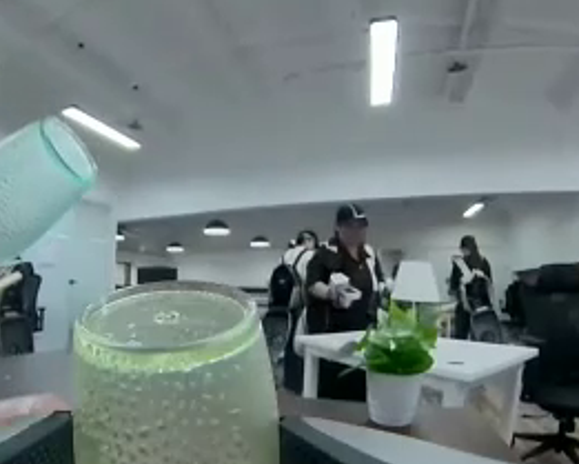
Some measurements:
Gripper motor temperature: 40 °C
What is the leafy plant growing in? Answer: The leafy plant is in a white pot.
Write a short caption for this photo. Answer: Textured cups in the foreground of an office where people are standing in the background.
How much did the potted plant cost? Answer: Can't tell from the photo.
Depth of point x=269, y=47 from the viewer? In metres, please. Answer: 3.62
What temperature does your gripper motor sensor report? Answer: My gripper motor sensor reports 40 °C.
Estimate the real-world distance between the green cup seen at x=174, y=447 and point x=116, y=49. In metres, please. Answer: 4.30
